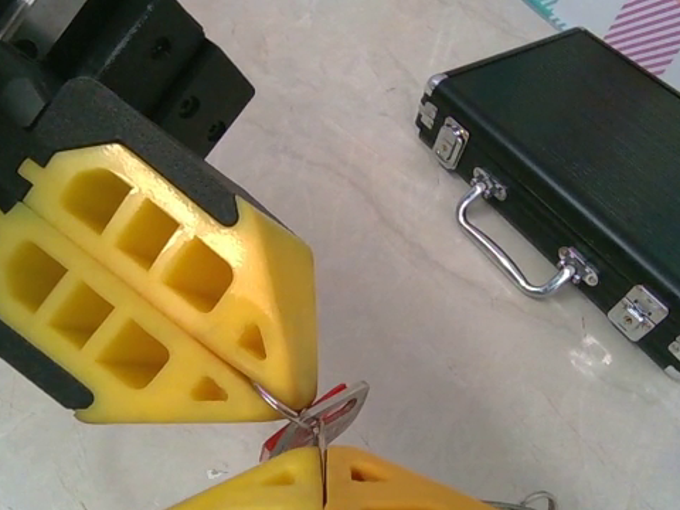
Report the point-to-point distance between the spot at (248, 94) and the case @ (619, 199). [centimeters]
roughly 33.8 cm
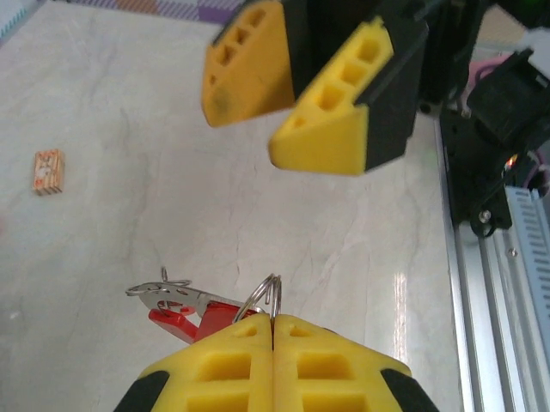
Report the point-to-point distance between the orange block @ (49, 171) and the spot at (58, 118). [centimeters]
roughly 11.1 cm
